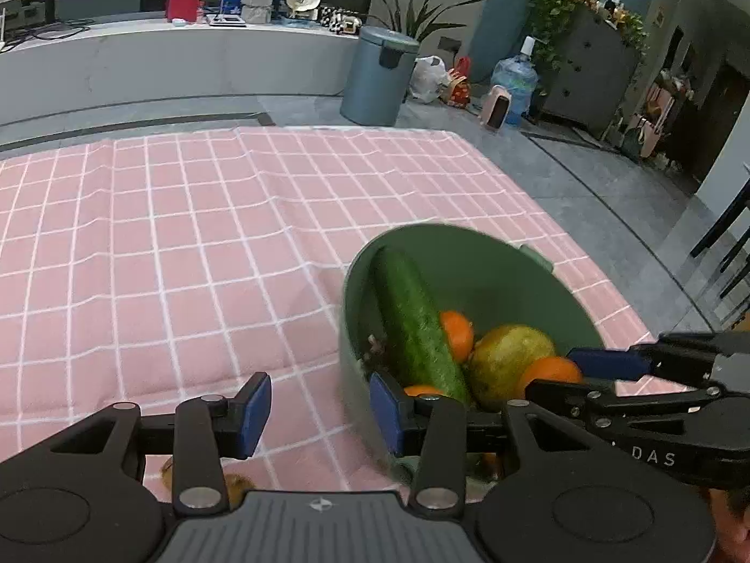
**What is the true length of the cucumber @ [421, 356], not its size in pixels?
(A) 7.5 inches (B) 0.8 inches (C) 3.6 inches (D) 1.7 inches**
(C) 3.6 inches

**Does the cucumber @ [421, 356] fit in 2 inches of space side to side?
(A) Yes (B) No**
(A) Yes

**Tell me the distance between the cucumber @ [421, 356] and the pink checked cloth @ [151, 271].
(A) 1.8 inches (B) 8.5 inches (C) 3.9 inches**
(B) 8.5 inches

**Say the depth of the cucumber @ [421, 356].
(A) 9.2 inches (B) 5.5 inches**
(A) 9.2 inches

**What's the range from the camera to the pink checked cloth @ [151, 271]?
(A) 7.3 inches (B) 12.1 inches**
(B) 12.1 inches

